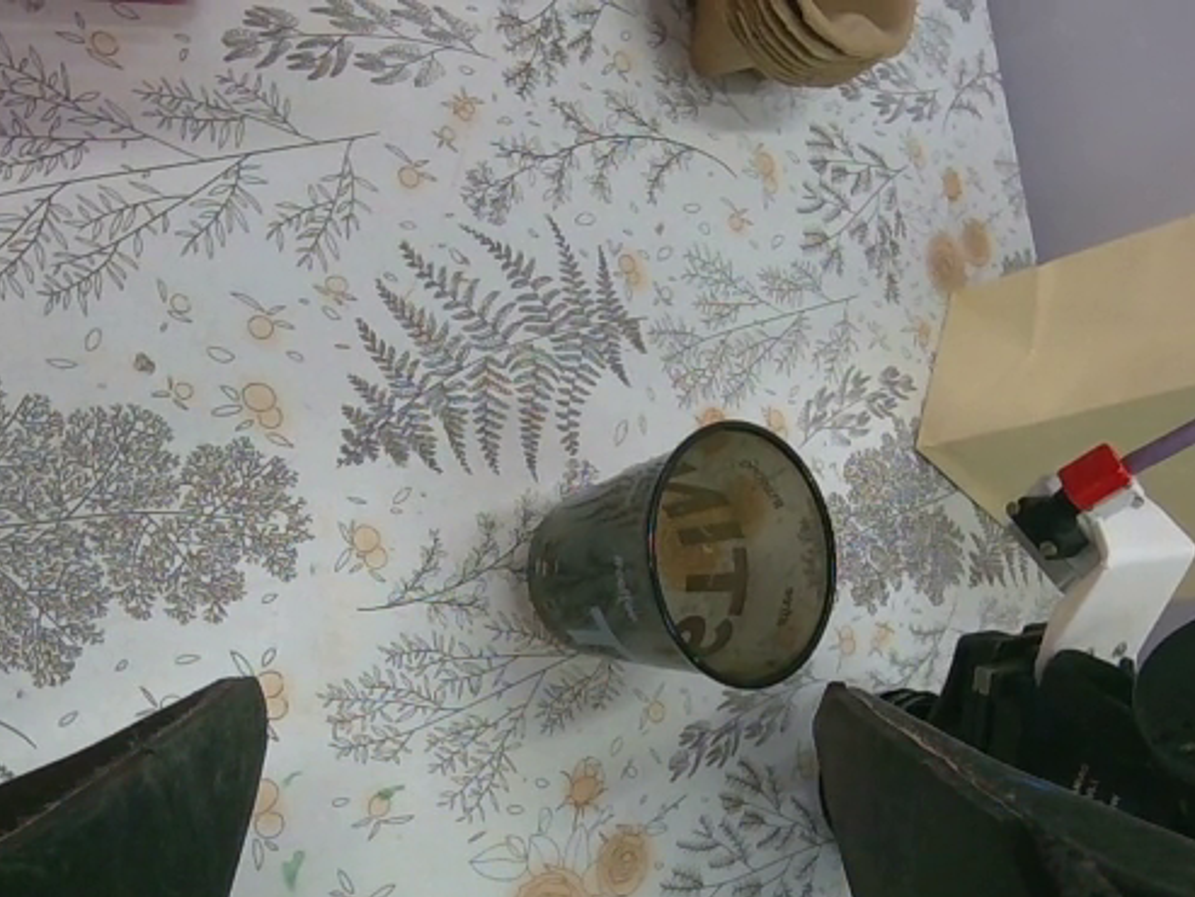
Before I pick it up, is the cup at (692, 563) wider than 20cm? nope
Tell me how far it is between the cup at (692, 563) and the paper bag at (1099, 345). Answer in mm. ~259mm
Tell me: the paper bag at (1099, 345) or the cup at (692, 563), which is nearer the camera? the cup
